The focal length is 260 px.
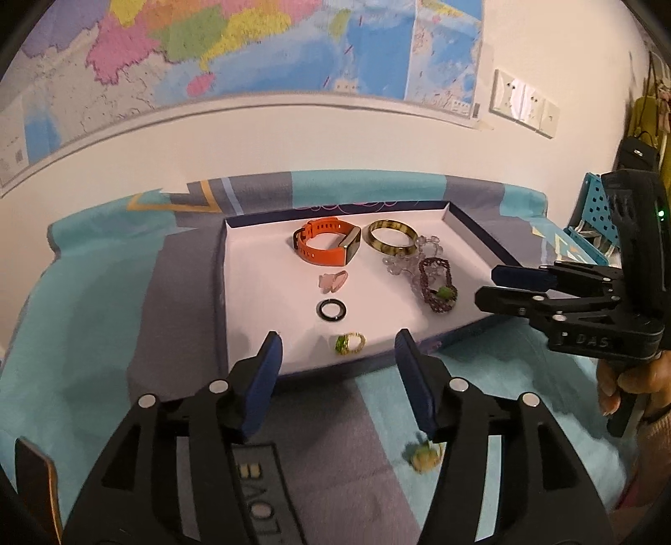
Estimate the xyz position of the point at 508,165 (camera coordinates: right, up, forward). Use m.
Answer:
(0.355, 0.219, 0.418)

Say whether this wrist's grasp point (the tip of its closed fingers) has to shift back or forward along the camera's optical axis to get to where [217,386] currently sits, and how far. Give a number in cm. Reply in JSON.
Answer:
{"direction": "back", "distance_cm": 5.8}

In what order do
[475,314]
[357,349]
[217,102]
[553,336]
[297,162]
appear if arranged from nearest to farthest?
[553,336] < [357,349] < [475,314] < [217,102] < [297,162]

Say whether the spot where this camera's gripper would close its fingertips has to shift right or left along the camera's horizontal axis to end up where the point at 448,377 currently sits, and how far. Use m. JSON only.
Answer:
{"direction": "right", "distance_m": 0.040}

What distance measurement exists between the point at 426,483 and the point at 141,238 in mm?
398

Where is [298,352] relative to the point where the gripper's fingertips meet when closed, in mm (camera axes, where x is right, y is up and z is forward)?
(-28, -24, 46)

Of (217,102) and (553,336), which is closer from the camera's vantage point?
(553,336)

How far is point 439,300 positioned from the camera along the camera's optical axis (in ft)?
0.73

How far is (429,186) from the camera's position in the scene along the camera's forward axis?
384 mm

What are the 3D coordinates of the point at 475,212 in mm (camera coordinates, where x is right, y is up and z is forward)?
(262, 111, 432)

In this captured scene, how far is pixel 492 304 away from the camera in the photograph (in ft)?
0.50

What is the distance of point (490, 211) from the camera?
44.8 cm

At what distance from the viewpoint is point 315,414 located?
0.14m

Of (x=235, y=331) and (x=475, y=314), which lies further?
(x=475, y=314)

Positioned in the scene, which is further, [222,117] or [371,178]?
[371,178]

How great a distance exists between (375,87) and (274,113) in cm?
14.1

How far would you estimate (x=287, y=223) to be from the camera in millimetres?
278

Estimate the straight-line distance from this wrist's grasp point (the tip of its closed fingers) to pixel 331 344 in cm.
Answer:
5.8

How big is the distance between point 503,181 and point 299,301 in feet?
1.61

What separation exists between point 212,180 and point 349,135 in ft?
0.64

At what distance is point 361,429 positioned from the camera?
0.14 metres

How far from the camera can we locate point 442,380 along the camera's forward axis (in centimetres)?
7.9

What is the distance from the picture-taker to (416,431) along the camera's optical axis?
13.8 cm

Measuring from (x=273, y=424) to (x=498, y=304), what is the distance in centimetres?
16.5

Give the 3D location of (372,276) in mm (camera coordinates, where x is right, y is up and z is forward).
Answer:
(33, -5, 244)

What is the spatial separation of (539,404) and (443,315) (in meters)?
0.16

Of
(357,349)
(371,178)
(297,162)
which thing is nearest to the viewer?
(357,349)
